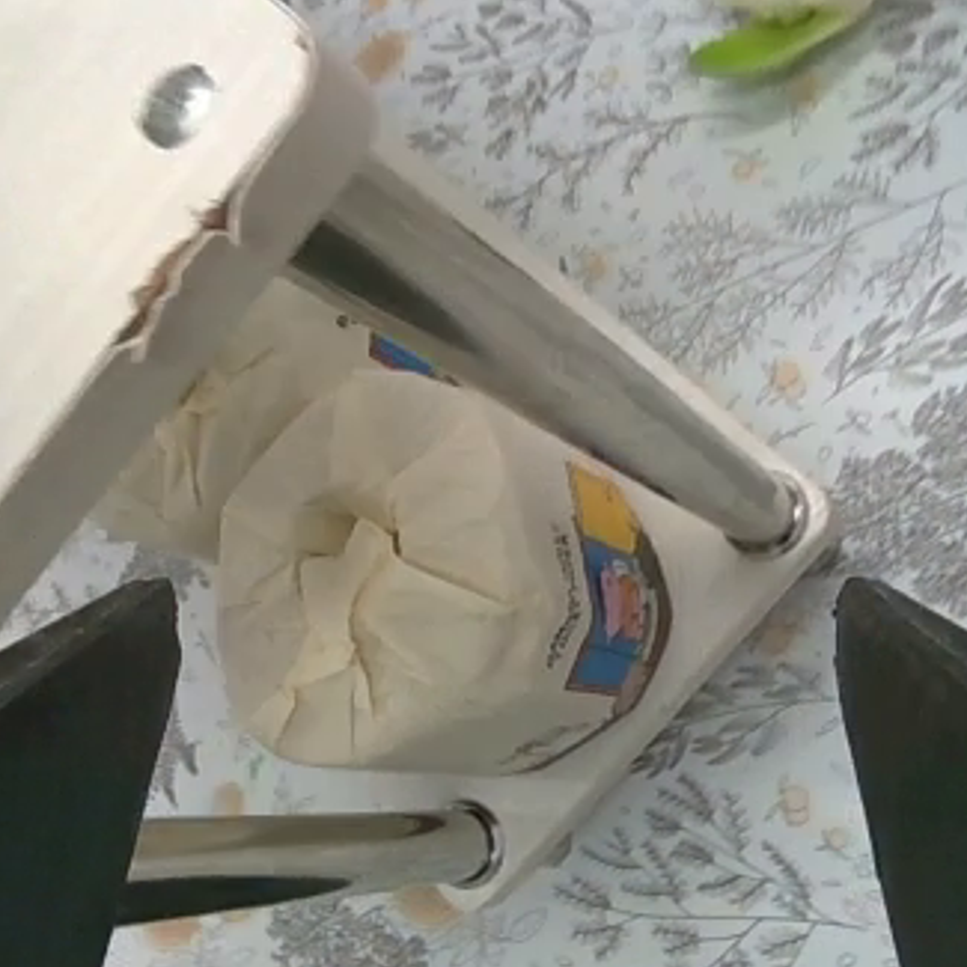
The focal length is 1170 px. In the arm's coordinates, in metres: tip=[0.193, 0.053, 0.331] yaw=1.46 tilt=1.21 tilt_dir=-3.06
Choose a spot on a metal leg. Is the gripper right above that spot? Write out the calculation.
Metal leg: pixel (388, 254)
Where the gripper would land: (920, 737)
Offset right in the image ≈ -0.028 m
Offset up in the image ≈ 0.061 m
Image right, in the arm's axes = (cos(yaw), sin(yaw)) = (cos(1.46), sin(1.46)) = (0.111, 0.994)
Image up, in the arm's axes = (-sin(yaw), cos(yaw)) = (-0.994, 0.111)
Move = offset right · image right + offset up · image up = -0.028 · (0.111, 0.994) + 0.061 · (-0.994, 0.111) = (-0.064, -0.021) m
Target = tip + move = (0.193, 0.053) + (-0.064, -0.021) = (0.129, 0.032) m
Length of the move = √((-0.064)² + (-0.021)²) = 0.067 m
Lined up (within 0.02 m)? 0.067 ≥ 0.02, so no
